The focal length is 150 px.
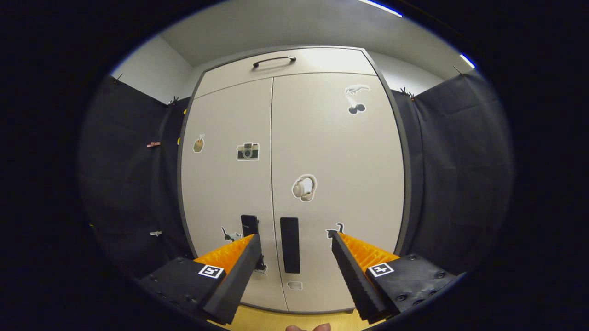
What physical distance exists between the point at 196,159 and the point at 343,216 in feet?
1.139

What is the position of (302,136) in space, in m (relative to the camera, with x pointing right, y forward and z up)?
(0.012, 0.265, 0.069)

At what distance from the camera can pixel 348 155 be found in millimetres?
249

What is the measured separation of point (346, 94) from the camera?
0.261 meters

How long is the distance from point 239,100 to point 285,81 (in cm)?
11.9

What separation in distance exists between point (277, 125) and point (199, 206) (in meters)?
0.271

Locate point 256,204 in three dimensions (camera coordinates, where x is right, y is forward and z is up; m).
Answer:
(-0.074, 0.267, -0.077)

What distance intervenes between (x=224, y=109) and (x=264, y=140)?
149mm

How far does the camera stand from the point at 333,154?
25.3 cm

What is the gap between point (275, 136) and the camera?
0.893 feet

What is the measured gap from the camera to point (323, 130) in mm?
260

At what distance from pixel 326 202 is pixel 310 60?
40.0 centimetres

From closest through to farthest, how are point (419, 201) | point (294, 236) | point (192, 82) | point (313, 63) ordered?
point (294, 236), point (313, 63), point (419, 201), point (192, 82)

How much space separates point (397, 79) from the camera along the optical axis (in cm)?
85.9

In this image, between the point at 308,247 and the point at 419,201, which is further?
the point at 419,201

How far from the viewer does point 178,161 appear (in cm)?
29.8

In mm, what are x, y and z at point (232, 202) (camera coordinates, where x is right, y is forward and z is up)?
(-129, 274, -76)

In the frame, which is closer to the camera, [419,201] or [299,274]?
[299,274]

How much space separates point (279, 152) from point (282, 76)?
22.1cm

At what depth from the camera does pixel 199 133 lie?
300 millimetres

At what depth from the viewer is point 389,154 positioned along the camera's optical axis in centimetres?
23.5

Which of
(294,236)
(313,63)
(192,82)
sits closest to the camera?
(294,236)

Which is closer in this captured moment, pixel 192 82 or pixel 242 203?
pixel 242 203
